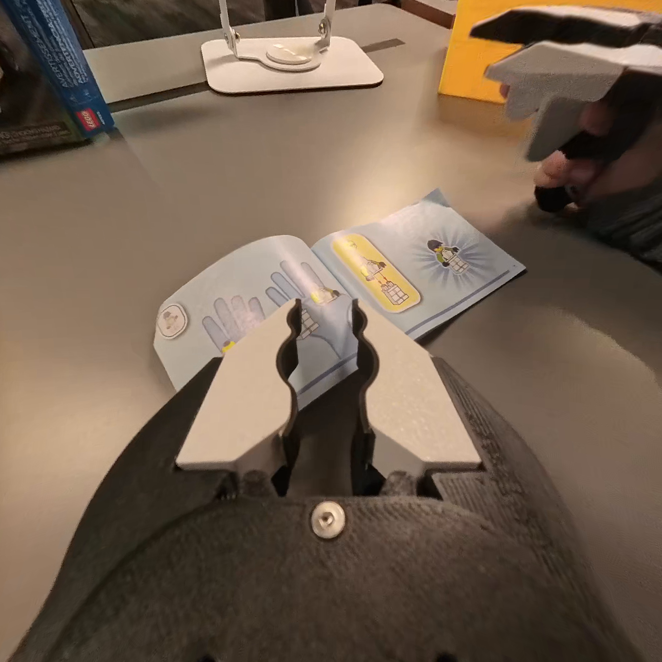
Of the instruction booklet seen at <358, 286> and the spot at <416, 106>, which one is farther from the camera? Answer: the spot at <416, 106>
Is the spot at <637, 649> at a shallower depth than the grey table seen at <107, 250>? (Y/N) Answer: Y
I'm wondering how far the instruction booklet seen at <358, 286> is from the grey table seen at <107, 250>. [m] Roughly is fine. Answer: 0.19 metres
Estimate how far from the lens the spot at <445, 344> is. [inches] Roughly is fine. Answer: 7 inches
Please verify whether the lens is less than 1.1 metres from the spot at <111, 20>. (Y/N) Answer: N
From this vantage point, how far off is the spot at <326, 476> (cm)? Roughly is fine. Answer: 14 centimetres
